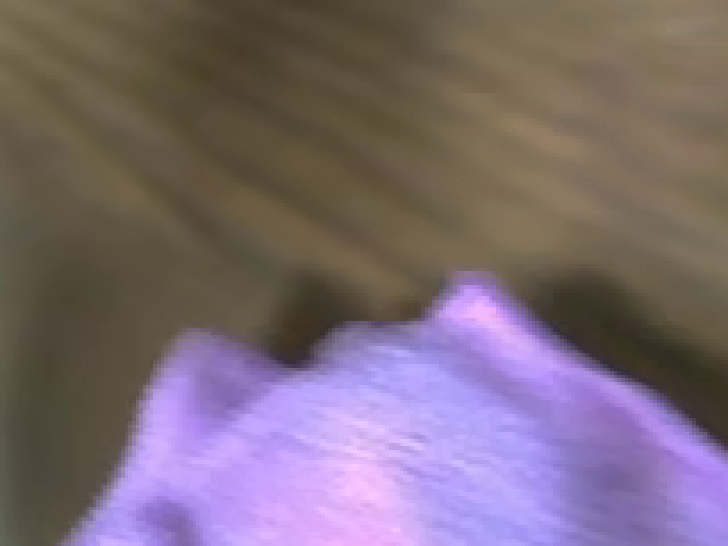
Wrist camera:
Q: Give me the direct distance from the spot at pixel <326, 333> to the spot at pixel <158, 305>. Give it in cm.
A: approximately 4.4 cm
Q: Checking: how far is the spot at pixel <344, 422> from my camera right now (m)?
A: approximately 0.214 m
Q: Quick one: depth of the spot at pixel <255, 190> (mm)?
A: approximately 288 mm
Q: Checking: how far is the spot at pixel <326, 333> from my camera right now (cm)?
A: approximately 27.3 cm
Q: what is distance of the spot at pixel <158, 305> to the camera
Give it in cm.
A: approximately 28.5 cm
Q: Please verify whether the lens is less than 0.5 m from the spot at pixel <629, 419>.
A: yes
